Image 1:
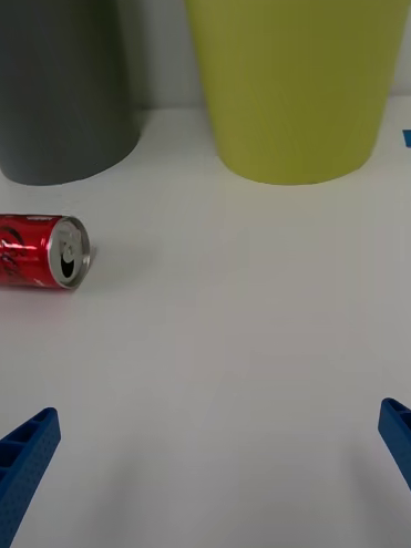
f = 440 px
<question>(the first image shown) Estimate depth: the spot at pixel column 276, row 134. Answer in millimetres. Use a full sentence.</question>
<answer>The distance from the camera to the spot at pixel column 276, row 134 is 357 mm.</answer>
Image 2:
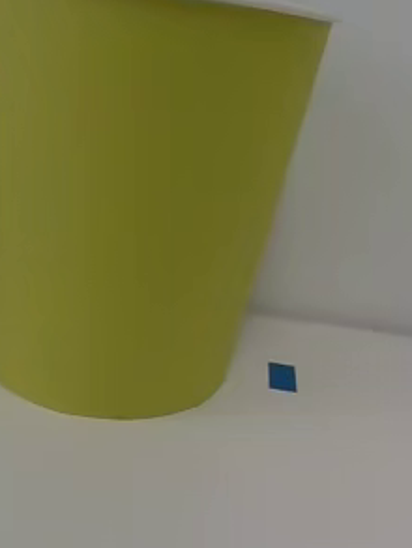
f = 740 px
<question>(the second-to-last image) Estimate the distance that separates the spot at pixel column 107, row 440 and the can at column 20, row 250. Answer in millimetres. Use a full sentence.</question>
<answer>Measured in 3D, the distance from the spot at pixel column 107, row 440 to the can at column 20, row 250 is 145 mm.</answer>
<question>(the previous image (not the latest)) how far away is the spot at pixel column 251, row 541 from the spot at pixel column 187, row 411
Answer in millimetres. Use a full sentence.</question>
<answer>Between the spot at pixel column 187, row 411 and the spot at pixel column 251, row 541, the distance is 75 mm.</answer>
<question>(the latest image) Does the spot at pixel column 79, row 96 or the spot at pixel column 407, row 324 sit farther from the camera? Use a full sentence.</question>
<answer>From the camera's viewpoint, the farther of the spot at pixel column 79, row 96 and the spot at pixel column 407, row 324 is the spot at pixel column 407, row 324.</answer>
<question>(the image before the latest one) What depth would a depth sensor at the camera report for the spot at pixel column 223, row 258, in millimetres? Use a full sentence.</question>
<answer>The range from the camera to the spot at pixel column 223, row 258 is 333 mm.</answer>
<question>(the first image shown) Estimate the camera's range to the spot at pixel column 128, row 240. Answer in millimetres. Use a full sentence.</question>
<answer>Relative to the camera, the spot at pixel column 128, row 240 sits at a depth of 364 mm.</answer>
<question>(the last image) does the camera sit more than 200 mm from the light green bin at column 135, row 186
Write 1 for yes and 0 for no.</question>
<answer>1</answer>
